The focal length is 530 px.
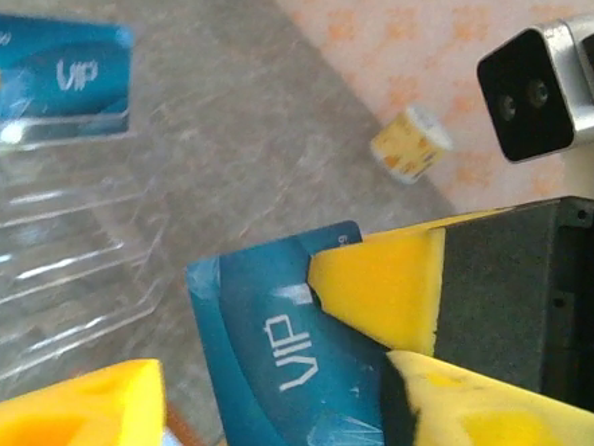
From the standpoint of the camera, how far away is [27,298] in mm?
257

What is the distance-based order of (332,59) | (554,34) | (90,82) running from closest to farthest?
(554,34) < (90,82) < (332,59)

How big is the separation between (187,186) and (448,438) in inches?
13.32

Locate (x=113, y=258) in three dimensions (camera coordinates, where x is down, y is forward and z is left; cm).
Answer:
(2.1, 30.5, 10.7)

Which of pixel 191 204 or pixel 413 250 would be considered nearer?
pixel 413 250

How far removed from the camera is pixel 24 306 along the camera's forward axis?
0.834ft

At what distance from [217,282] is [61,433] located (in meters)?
0.081

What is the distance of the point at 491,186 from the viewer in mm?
693

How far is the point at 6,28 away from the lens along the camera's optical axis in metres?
0.202

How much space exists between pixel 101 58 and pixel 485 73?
173 mm

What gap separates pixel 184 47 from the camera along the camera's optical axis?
50.9 centimetres

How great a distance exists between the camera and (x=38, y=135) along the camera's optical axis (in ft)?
0.751

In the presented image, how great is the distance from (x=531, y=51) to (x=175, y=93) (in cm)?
33.7

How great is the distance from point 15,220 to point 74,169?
0.057 meters

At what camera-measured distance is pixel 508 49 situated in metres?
0.179

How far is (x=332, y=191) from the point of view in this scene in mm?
515

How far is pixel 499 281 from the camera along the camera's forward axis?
0.141 m

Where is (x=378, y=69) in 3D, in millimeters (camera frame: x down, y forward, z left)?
(-220, 750, -116)

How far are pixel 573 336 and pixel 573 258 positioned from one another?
2.2 cm

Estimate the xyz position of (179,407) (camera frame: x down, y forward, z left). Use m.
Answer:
(0.095, 0.276, 0.061)

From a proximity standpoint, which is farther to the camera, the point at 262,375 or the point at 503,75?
the point at 503,75

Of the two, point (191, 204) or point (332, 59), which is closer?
point (191, 204)

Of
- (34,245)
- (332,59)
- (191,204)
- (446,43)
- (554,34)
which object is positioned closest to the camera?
(554,34)
